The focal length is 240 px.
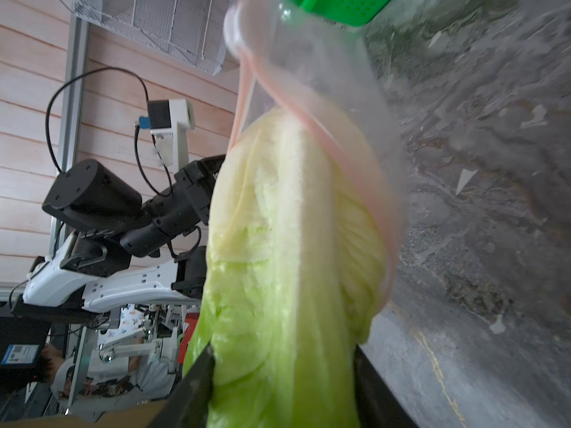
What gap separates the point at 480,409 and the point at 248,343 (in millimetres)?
178

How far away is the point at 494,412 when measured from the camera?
15.0cm

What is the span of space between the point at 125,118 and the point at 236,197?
0.687m

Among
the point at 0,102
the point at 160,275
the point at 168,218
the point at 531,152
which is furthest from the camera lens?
the point at 0,102

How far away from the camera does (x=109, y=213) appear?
25.1 centimetres

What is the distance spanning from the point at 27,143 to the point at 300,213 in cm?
76.5

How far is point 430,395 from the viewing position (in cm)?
18.2

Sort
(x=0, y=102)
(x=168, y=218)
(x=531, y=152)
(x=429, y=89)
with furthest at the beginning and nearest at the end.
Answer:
1. (x=0, y=102)
2. (x=168, y=218)
3. (x=429, y=89)
4. (x=531, y=152)

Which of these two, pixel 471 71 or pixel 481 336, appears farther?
pixel 471 71

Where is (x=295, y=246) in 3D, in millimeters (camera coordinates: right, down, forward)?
(3, 9, 69)

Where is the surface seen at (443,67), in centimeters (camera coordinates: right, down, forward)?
(13.8, -12.1, 21.0)

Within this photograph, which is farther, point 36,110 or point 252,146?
point 36,110

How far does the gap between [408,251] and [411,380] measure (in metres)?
0.096

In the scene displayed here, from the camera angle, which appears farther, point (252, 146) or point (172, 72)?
point (172, 72)

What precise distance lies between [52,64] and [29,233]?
1.226ft

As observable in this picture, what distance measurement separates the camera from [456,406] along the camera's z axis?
0.166 meters

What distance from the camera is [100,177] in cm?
22.8

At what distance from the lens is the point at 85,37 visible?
525mm

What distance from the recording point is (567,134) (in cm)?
13.8

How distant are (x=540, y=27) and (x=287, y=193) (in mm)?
212

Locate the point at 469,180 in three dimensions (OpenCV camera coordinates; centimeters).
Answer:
(13.7, -2.3, 17.9)

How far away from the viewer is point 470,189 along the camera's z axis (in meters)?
0.178

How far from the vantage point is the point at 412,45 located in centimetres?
24.3
